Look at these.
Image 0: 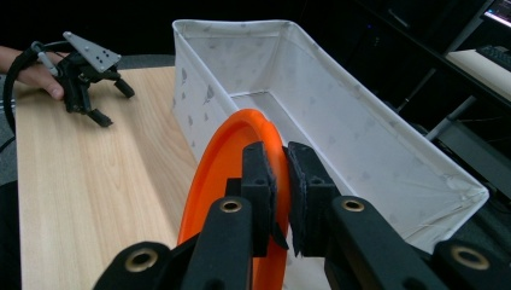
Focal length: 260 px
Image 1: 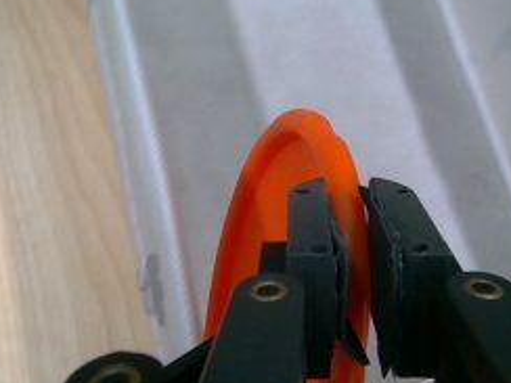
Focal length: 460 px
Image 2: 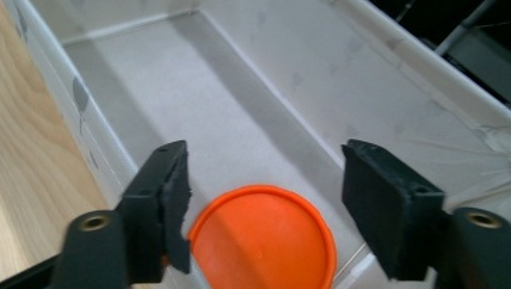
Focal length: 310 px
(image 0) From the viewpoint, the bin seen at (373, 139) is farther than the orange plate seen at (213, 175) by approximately 26.0 centimetres.
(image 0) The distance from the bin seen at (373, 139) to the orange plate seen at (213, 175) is 36.4 centimetres.
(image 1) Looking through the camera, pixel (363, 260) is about 9.3 centimetres away.
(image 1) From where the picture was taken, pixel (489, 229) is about 33.0 centimetres away.
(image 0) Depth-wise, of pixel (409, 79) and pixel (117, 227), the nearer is pixel (117, 227).
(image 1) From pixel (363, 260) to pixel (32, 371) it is 24.8 centimetres.
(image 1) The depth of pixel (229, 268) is 22.3 centimetres.
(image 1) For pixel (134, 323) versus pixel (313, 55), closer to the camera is pixel (134, 323).
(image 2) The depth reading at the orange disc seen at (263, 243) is 33.1 centimetres.
